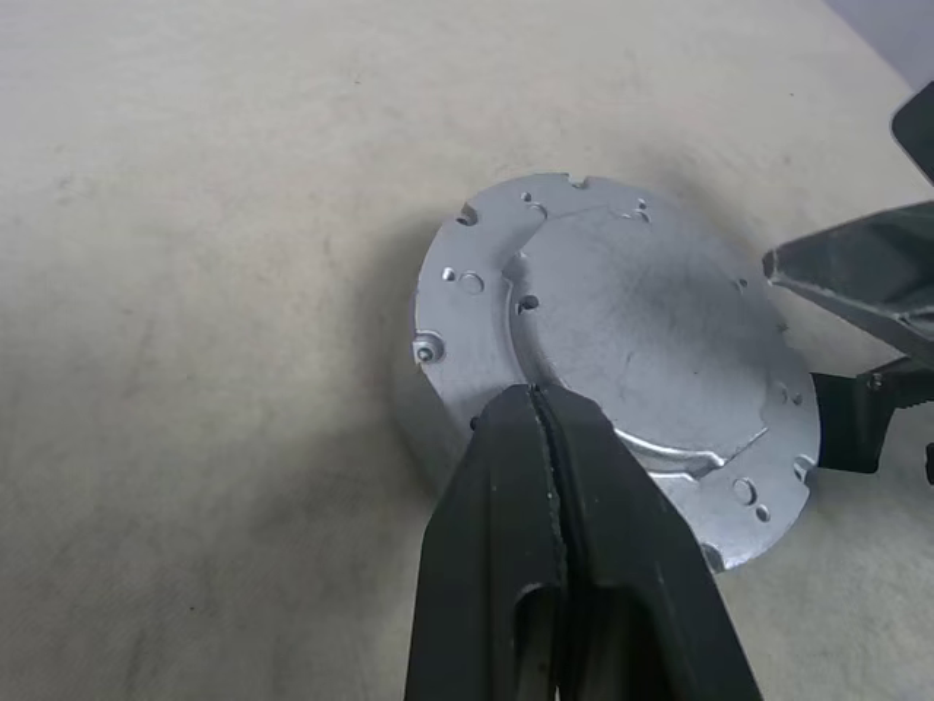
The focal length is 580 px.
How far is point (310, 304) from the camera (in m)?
0.12
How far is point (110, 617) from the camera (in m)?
0.08
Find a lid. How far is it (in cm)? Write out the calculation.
Location: (642, 343)
Edge pixels: (417, 281), (819, 431)
Size in the image = √((819 − 417)² + (431 − 281)²) = 429 px
Actual size ≈ 9.2 cm
Depth = focal length × actual size / size in the image = 580 × 9.2 / 429 = 12.4 cm
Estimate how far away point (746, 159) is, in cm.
24.6
